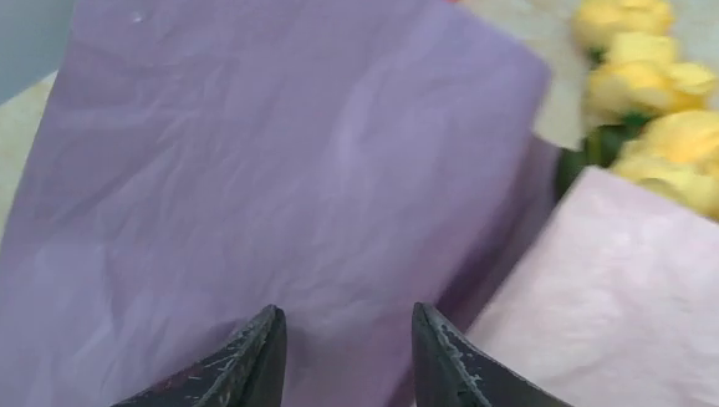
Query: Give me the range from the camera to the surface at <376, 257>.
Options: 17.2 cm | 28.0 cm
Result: 17.2 cm
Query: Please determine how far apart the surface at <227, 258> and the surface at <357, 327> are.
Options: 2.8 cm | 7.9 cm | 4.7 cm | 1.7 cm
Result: 4.7 cm
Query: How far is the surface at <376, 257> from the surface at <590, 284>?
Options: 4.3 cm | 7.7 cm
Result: 7.7 cm
